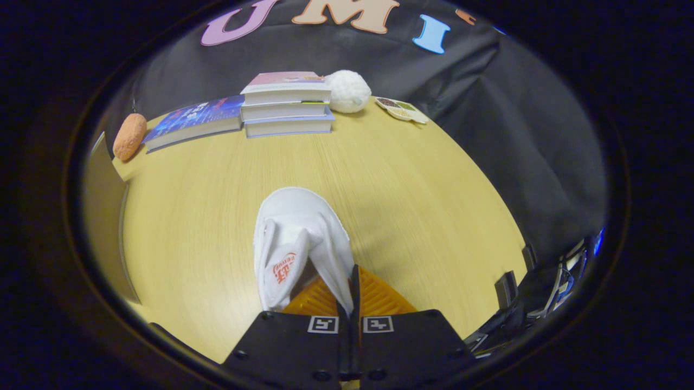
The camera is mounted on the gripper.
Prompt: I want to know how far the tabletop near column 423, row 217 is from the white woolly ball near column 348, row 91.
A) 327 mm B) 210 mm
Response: A)

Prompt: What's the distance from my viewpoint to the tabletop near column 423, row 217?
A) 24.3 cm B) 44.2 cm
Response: A)

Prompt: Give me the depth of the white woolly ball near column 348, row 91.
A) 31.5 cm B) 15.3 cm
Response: A)

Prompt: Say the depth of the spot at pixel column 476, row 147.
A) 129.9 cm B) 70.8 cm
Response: B)

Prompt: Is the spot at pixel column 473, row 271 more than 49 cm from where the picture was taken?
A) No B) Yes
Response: A)

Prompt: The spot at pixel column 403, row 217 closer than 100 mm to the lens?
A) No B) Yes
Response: A)

